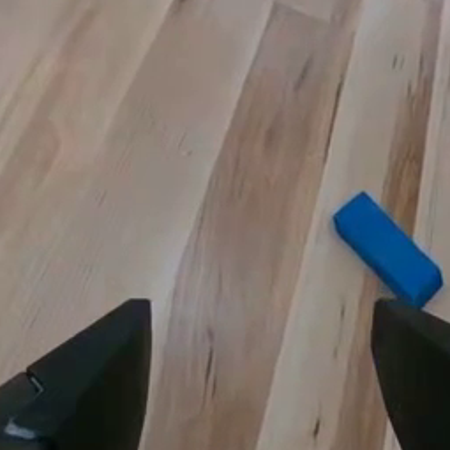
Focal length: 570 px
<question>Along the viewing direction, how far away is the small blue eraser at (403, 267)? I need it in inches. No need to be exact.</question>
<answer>9</answer>
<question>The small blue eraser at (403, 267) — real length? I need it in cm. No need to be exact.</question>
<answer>5</answer>
